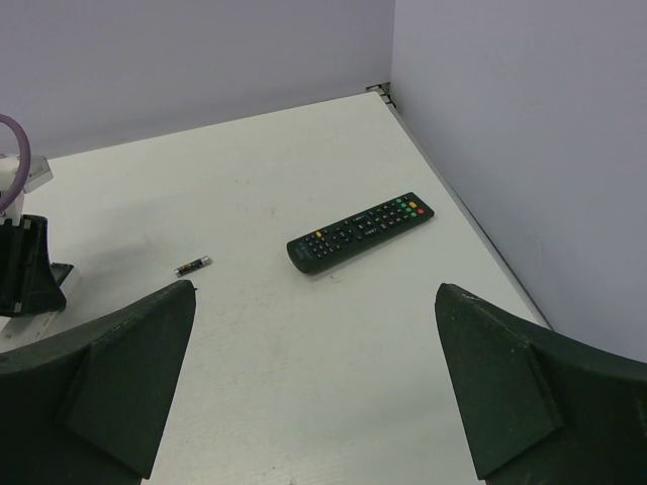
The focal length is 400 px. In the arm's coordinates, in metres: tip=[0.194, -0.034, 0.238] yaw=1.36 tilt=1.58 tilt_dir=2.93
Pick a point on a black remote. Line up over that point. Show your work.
Black remote: at (340, 241)
Where the gripper would land: (345, 453)
Error right in the image: about 0.003 m
Error up in the image: about 0.215 m
Image right, in the arm's axes = (cos(yaw), sin(yaw)) = (cos(1.36), sin(1.36)) = (0.209, 0.978)
Image up, in the arm's axes = (-sin(yaw), cos(yaw)) = (-0.978, 0.209)
Move = error right * image right + error up * image up = 0.003 * (0.209, 0.978) + 0.215 * (-0.978, 0.209) = (-0.210, 0.048) m
Target = tip + move = (0.194, -0.034) + (-0.210, 0.048) = (-0.016, 0.014) m
Distance to move = sqrt((-0.210)^2 + 0.048^2) = 0.215 m
Lined up to begin with (within 0.02 m)? 0.215 >= 0.02, so no
